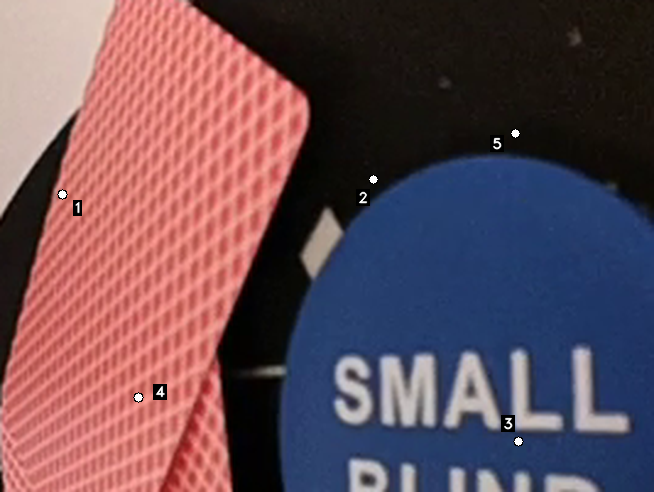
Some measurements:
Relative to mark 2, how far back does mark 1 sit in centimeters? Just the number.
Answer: 4.6
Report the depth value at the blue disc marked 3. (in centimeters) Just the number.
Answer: 6.4
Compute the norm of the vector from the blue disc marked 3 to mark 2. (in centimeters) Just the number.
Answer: 3.1
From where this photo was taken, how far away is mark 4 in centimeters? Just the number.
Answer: 10.8
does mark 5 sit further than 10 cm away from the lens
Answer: no
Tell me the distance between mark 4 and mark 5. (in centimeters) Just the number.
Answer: 6.3
